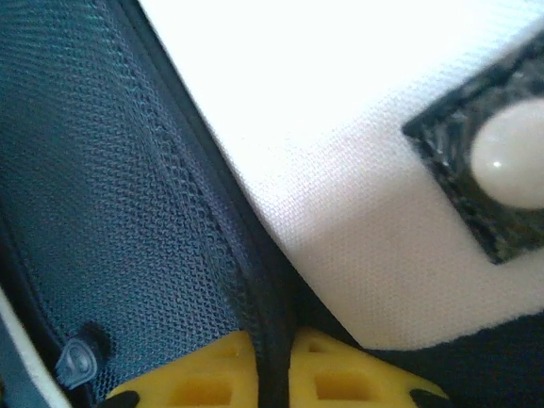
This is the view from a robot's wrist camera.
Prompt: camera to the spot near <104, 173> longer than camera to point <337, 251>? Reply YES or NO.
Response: YES

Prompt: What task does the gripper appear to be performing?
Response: Gripping a dark fabric edge

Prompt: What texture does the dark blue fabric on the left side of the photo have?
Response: A woven, mesh-like texture

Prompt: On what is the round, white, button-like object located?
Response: The round, white, button-like object is on a dark patch attached to the white fabric.

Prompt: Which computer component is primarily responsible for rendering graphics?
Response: The graphics processing unit

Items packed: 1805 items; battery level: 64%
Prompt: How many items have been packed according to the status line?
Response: A total of 1805 items have been packed.

